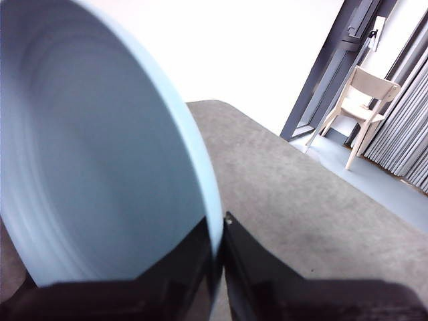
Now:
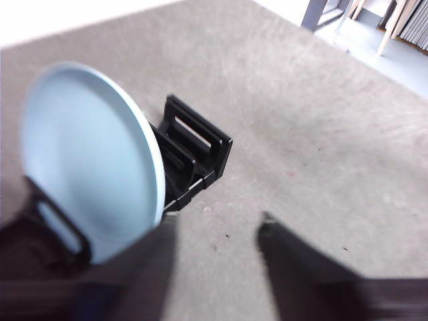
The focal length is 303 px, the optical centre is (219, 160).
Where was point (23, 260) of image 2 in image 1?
out of view
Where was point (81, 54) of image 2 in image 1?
hidden
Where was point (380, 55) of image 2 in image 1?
[348, 170]
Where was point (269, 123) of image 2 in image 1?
[258, 234]
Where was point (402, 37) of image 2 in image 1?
[366, 155]
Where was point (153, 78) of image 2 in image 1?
hidden
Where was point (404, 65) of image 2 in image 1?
[370, 181]
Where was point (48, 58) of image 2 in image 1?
hidden
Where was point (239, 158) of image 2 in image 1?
hidden
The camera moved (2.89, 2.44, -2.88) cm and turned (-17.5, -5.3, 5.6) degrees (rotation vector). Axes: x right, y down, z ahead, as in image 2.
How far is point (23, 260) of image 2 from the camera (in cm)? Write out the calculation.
Same point in image 1: out of view, so can't triangulate
Depth by eye ≈ 32.9 cm
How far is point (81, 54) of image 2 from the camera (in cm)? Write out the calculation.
Same point in image 1: hidden, so can't triangulate
Depth by eye ≈ 58.2 cm
